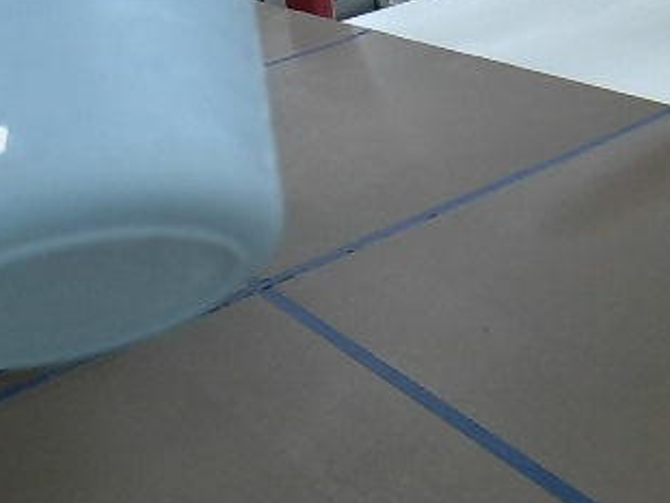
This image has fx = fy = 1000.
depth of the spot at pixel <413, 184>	746 mm
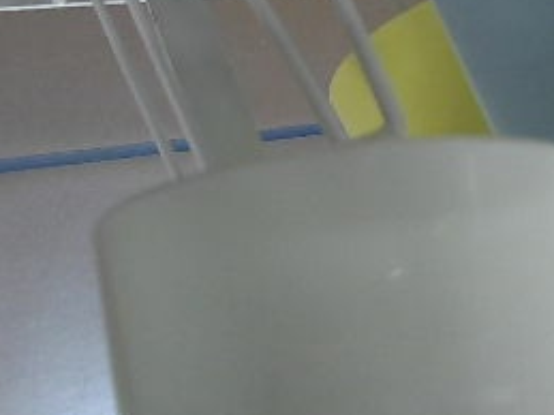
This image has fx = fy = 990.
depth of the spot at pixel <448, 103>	244 mm
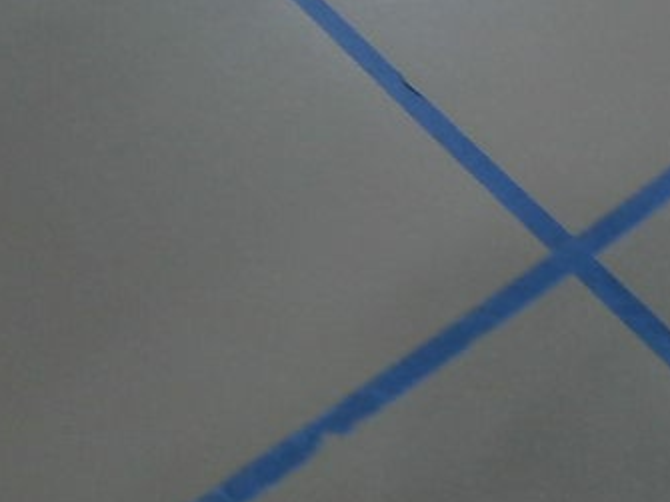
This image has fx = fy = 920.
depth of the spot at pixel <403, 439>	280 mm
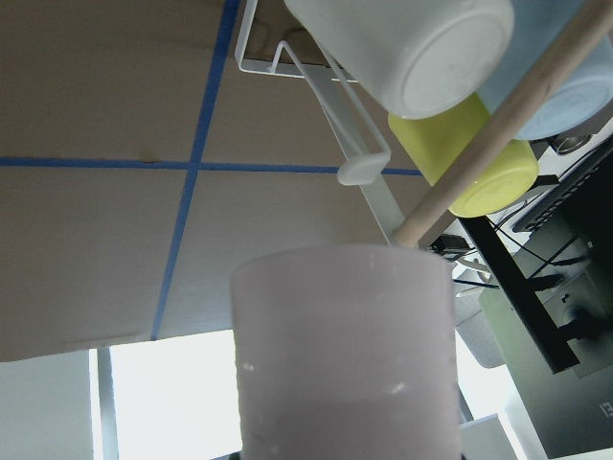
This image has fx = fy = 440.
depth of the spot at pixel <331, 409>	97 mm
